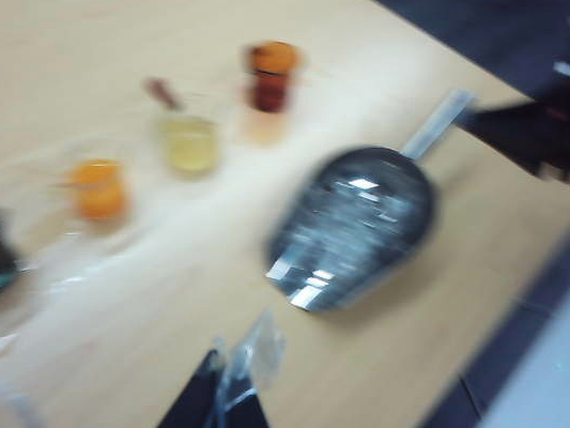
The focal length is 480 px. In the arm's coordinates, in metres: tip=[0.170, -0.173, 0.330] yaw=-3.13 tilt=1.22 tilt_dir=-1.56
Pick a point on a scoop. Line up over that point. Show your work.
Scoop: at (352, 228)
Spot straight below the gripper: below the picture
Gap right in the picture ≈ 0.090 m
Gap up in the picture ≈ 0.227 m
Picture right, in the arm's axes = (cos(yaw), sin(yaw)) = (cos(-3.13), sin(-3.13)) = (-1.000, -0.012)
Picture up, in the arm's axes = (-sin(yaw), cos(yaw)) = (0.012, -1.000)
Move = gap right × picture right + gap up × picture up = 0.090 × (-1.000, -0.012) + 0.227 × (0.012, -1.000) = (-0.087, -0.228) m
New position = tip + move = (0.170, -0.173) + (-0.087, -0.228) = (0.083, -0.401) m
Distance to move = √((-0.087)² + (-0.228)²) = 0.244 m
Lined up before moving (within 0.02 m)? 0.244 ≥ 0.02, so no
